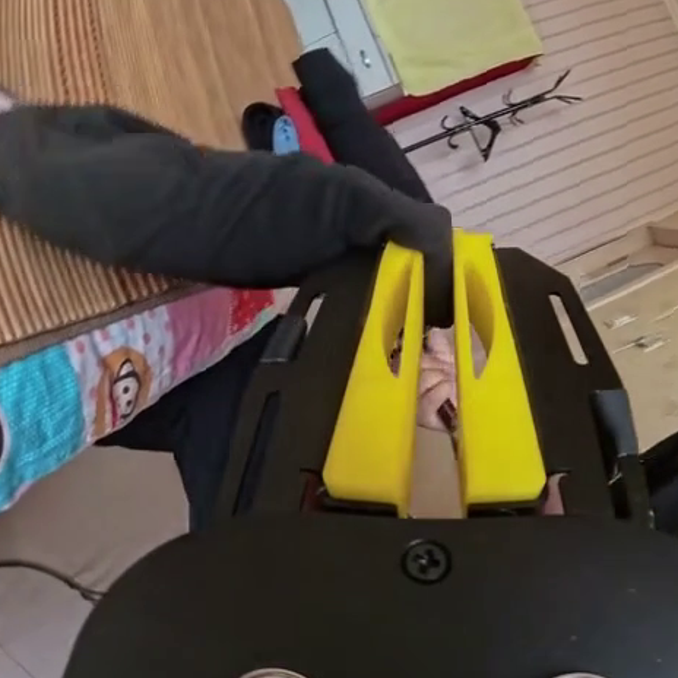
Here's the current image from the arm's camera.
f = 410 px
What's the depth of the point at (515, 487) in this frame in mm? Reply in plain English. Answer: The range from the camera to the point at (515, 487) is 65 millimeters.
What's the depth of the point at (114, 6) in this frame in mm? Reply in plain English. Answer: The range from the camera to the point at (114, 6) is 436 millimeters.
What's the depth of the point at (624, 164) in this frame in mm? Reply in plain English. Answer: The range from the camera to the point at (624, 164) is 2635 millimeters.
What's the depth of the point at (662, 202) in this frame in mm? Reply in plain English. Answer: The range from the camera to the point at (662, 202) is 2660 millimeters.
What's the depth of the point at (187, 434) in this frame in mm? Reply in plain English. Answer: The range from the camera to the point at (187, 434) is 652 millimeters.
